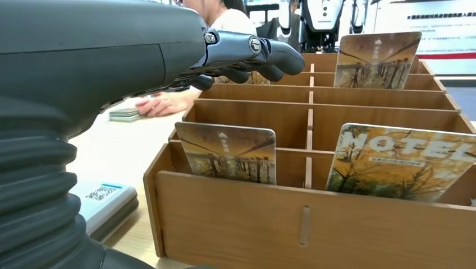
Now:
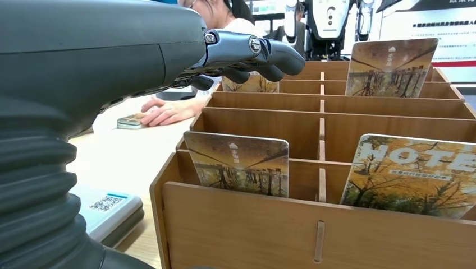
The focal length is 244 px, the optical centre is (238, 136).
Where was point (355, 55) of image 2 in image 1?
[343, 48]
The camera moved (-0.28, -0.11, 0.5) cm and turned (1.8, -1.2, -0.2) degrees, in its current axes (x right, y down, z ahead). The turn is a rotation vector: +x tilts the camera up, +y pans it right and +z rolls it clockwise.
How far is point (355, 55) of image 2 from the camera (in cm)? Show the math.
Same point in image 1: (343, 48)
Lens distortion: small
Without the rotation = (343, 48) rotated by (-1.8, 1.2, 0.2) degrees = (348, 56)
Parallax in x = 348 − 355 = -7 px, too small to triangulate
Estimated depth ≈ 17.3 cm
